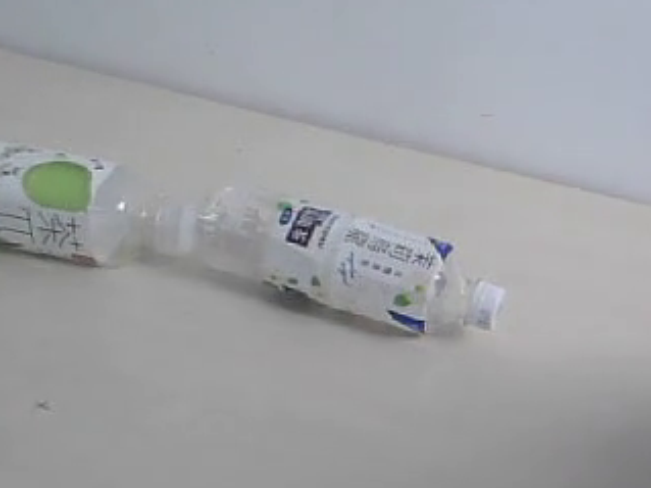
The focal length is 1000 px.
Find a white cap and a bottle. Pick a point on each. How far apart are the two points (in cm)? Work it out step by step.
White cap: pixel (174, 221), depth: about 68.3 cm
Bottle: pixel (378, 272), depth: about 64.1 cm
Gap in the image plane: about 14.5 cm
Depth gap = 68.3 - 64.1 = 4.2 cm
Straight-line distance = sqrt(gap in the image plane^2 + depth gap^2) = sqrt(14.5^2 + 4.2^2) = 15.1 cm
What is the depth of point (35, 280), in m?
0.679
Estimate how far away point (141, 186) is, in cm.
73.3
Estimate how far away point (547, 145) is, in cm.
84.0
